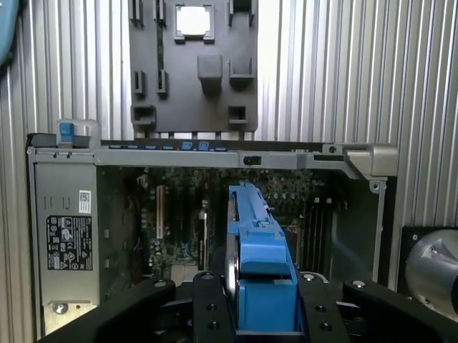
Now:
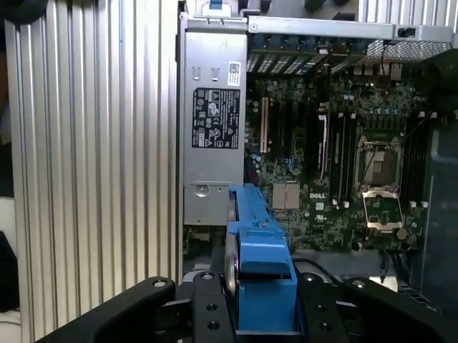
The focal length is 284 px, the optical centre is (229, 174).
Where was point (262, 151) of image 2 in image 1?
[158, 237]
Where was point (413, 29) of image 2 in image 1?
[259, 157]
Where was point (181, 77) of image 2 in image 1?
[32, 206]
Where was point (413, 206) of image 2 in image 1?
hidden
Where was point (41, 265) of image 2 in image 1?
out of view
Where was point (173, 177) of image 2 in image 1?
hidden
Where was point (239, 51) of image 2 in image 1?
[88, 181]
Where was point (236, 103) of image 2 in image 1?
[88, 228]
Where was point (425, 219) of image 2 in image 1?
hidden
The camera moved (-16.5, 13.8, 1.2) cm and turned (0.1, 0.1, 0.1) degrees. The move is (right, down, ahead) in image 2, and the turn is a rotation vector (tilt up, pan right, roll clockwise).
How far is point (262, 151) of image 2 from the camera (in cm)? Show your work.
In image 1: (158, 237)
Lens distortion: small
With the camera's turn undone = (158, 237) rotated by (-0.1, -0.1, -0.1) degrees = (158, 238)
Parallax in x = 158 − 262 = -104 px
Pixels from centre = 158 − 229 = -71 px
Depth = (focal length × move right − pixels from centre × move ahead) / parallax = (284 × (-16.5) − (-71) × 1.2) / (-104) = (-4686 − (-85.2)) / (-104) = -4600.8 / (-104) = 44.2 cm
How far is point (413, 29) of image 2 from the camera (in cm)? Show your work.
In image 1: (259, 157)
Lens distortion: small
With the camera's turn undone = (259, 157) rotated by (-0.1, -0.1, -0.1) degrees = (258, 157)
Parallax in x = 258 − 413 = -155 px
Pixels from centre = 258 − 229 = 29 px
Depth = (focal length × move right − pixels from centre × move ahead) / parallax = (284 × (-16.5) − 29 × 1.2) / (-155) = (-4686 − 34.8) / (-155) = -4720.8 / (-155) = 30.5 cm
